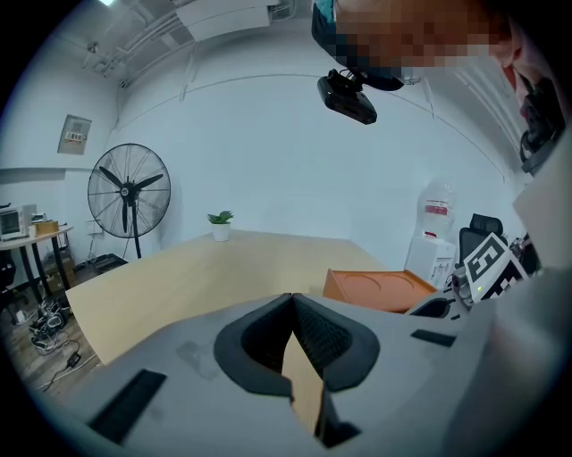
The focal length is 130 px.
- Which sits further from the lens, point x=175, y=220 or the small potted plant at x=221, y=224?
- Point x=175, y=220, by depth.
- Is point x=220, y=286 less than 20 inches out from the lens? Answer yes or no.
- Yes.
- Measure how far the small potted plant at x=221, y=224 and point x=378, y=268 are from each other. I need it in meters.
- 0.751 meters or so.
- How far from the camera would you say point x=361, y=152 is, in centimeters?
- It's about 85.1 centimeters away.
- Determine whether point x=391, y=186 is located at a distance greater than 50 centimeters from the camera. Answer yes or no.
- Yes.
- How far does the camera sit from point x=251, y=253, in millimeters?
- The depth is 566 millimeters.
